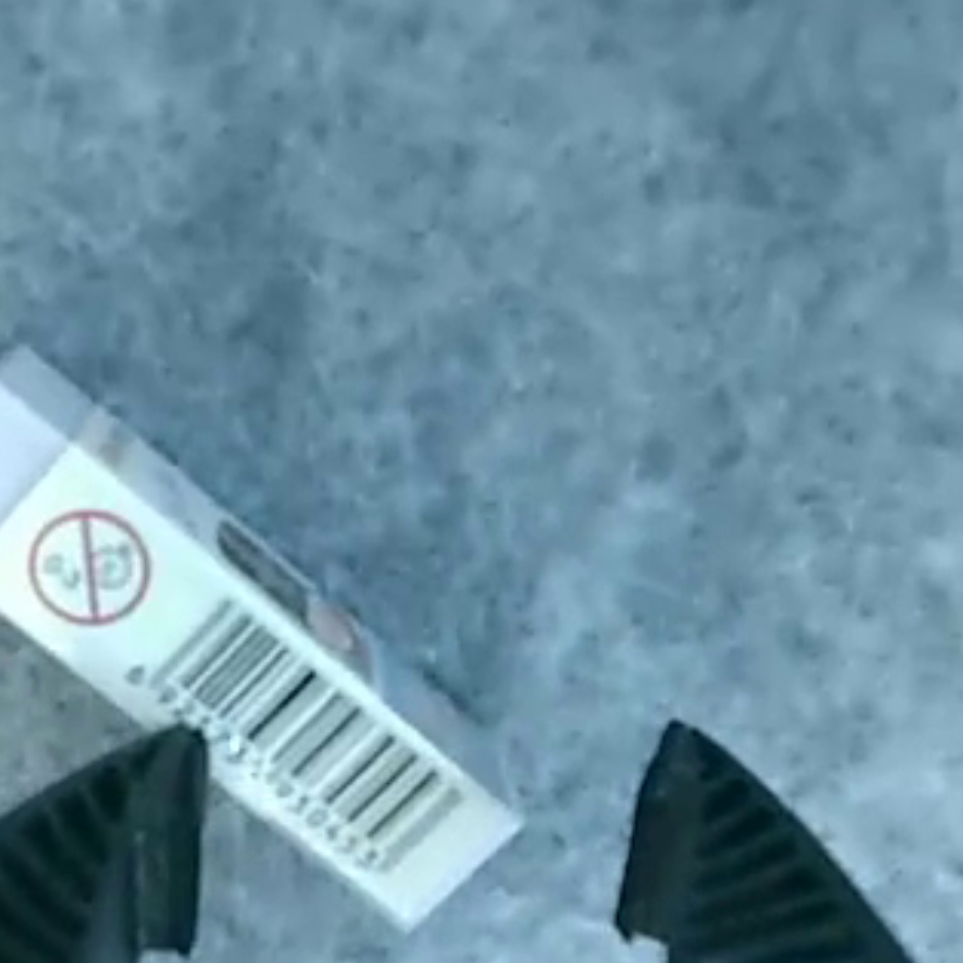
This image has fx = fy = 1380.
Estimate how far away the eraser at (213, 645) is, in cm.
12.0
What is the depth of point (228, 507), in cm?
12.2
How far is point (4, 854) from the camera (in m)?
0.106
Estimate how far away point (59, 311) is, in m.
0.117
